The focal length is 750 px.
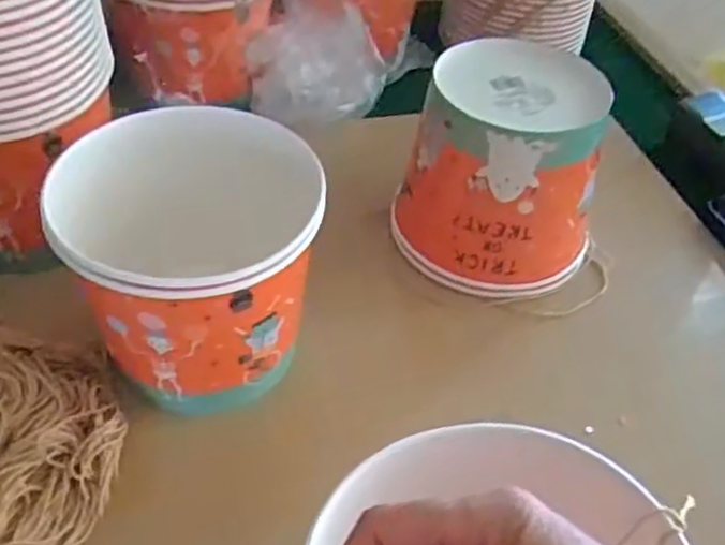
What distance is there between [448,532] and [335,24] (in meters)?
0.580

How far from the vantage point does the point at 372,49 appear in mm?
750

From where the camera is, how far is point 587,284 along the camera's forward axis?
0.603 metres

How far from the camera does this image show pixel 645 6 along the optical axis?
1.296 m

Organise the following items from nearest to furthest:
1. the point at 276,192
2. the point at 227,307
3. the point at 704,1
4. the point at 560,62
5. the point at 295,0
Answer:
1. the point at 227,307
2. the point at 276,192
3. the point at 560,62
4. the point at 295,0
5. the point at 704,1

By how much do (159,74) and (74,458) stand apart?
0.375 m

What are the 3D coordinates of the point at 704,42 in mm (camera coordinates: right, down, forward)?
(562, -378, 1232)

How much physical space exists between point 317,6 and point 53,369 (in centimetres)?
43.2

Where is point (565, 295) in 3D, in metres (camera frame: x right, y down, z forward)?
(0.162, 0.018, 0.596)

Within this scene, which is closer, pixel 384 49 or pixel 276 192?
pixel 276 192

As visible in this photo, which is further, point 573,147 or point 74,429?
point 573,147

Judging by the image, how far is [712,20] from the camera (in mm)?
1208

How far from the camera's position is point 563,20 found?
826 millimetres

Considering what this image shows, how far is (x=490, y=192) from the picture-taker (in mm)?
535

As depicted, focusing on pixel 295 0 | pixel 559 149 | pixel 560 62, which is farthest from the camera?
pixel 295 0

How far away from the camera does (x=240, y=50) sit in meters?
0.701

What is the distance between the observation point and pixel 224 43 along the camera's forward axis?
684mm

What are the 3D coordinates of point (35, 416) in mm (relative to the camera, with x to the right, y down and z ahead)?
(-197, 87, 451)

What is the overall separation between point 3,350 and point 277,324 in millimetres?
169

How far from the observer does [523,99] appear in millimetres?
549

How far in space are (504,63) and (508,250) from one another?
0.143 metres

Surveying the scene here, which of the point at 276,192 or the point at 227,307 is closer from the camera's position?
the point at 227,307

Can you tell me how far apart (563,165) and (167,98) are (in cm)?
37.4
